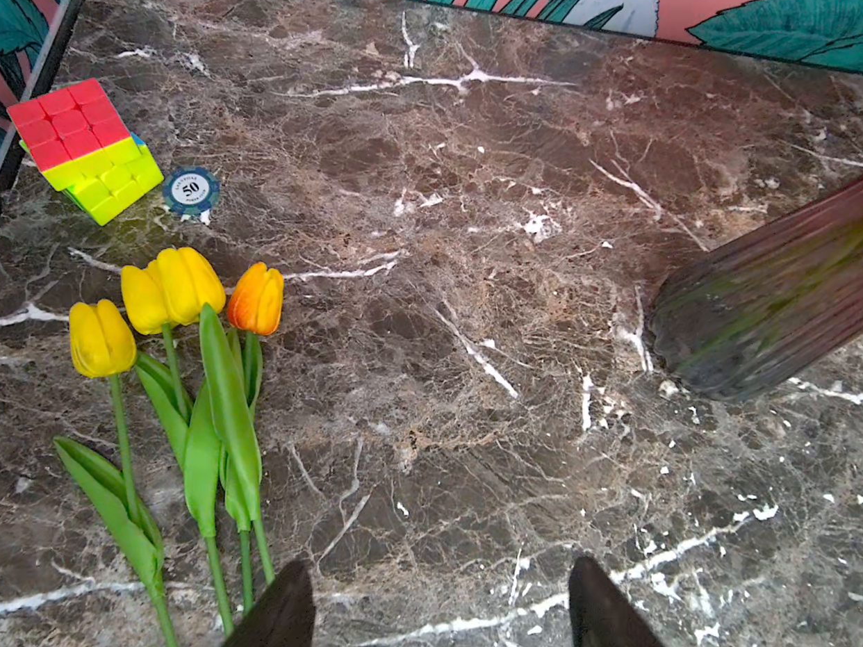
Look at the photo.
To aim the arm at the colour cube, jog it 22.0 centimetres left and 3.6 centimetres up.
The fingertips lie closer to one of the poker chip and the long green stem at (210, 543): the long green stem.
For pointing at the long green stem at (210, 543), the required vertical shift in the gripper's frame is down.
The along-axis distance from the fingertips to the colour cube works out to 24.9 centimetres.
